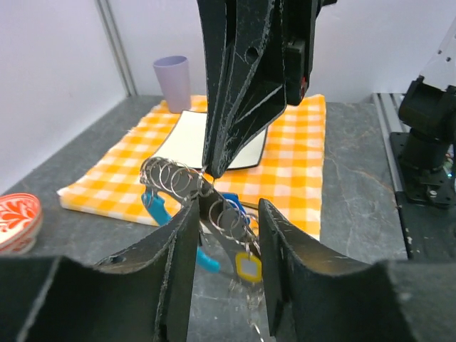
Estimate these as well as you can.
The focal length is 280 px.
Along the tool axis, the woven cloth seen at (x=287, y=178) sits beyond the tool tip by 0.220 meters.
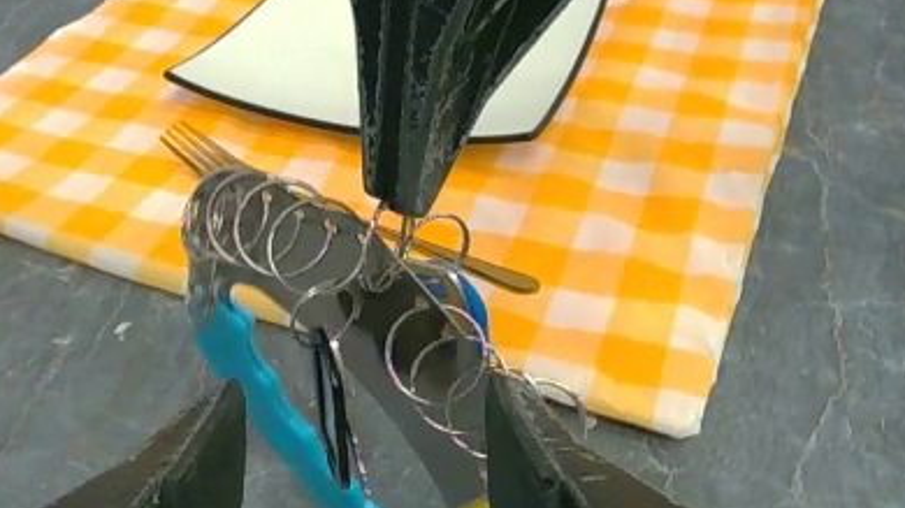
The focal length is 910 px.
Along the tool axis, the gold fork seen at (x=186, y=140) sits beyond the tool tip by 0.292 meters.
